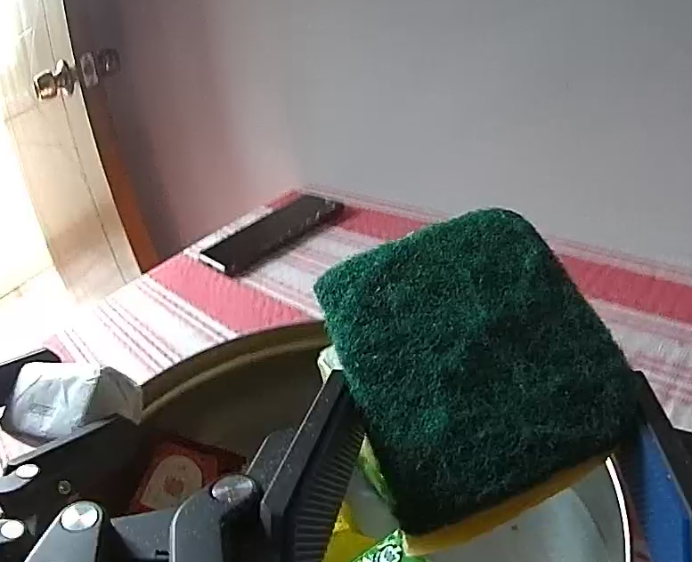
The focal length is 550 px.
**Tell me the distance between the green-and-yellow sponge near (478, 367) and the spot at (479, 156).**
about 15.3 inches

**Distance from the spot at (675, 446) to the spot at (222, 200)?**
about 31.9 inches

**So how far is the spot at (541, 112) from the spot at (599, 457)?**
about 14.3 inches

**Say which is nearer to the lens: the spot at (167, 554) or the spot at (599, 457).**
the spot at (167, 554)

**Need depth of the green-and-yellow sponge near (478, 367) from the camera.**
about 4.4 inches

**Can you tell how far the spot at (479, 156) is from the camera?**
about 18.4 inches

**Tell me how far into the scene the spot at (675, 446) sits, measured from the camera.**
about 3.2 inches

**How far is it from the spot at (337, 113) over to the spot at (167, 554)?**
about 21.2 inches

